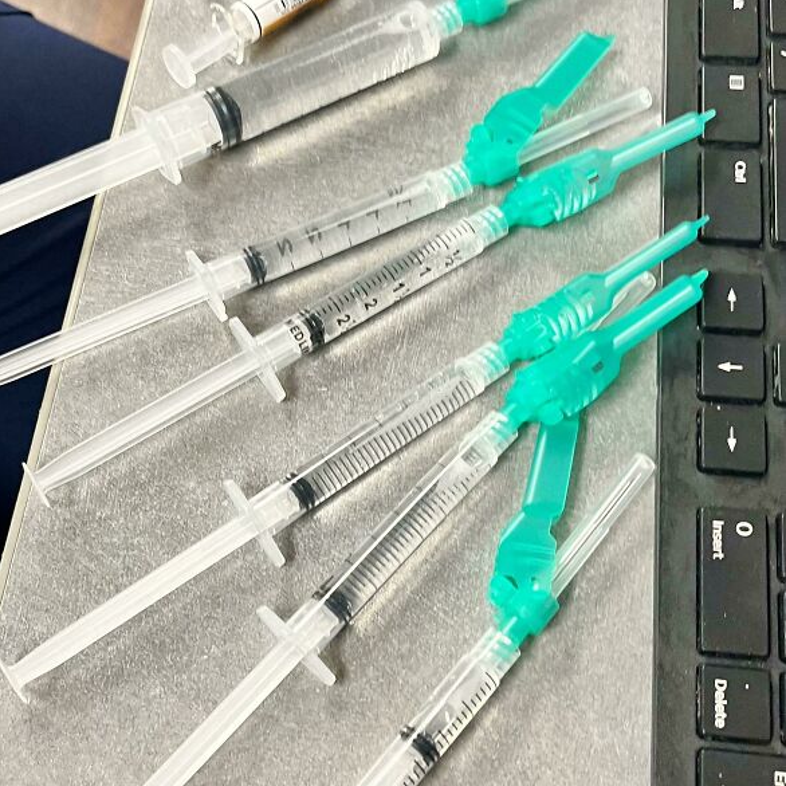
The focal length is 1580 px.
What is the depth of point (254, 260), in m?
0.411
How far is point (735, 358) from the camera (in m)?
0.400
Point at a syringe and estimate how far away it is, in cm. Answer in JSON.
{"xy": [256, 93], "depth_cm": 42.8}
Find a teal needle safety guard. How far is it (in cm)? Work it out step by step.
Pixel: (533, 539)
Endpoints: (511, 640), (561, 423)
Size in the image = sqrt((561 - 511)^2 + (640 - 423)^2) = 223 px
Real size: about 5.5 cm
Depth = focal length * real size / size in the image = 1580 * 5.5 / 223 = 39.0 cm
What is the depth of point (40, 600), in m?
0.381
